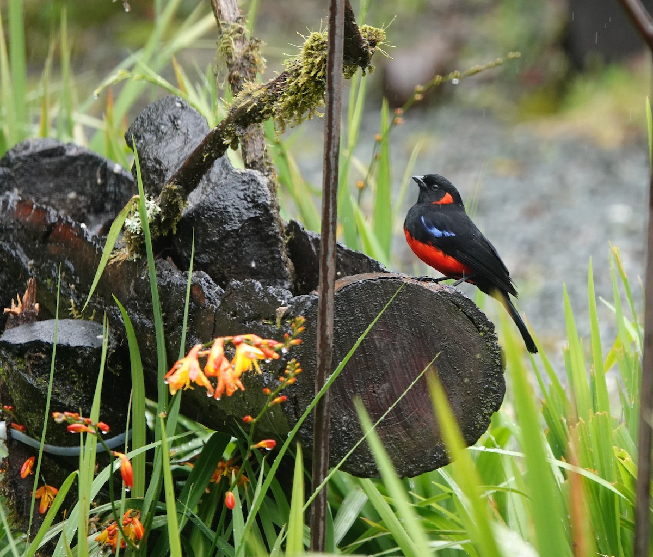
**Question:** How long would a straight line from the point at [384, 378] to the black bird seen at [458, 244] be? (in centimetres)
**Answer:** Around 22.7 centimetres, point to point.

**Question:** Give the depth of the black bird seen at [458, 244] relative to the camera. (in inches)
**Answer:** Around 35.6 inches.

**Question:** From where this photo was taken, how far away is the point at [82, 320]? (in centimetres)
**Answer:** Around 82.8 centimetres.

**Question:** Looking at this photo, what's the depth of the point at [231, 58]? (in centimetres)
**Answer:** The camera is 93.2 centimetres from the point at [231, 58].

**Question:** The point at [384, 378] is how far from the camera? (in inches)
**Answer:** 28.0 inches.

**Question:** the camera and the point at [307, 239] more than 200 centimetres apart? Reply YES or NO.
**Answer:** NO.

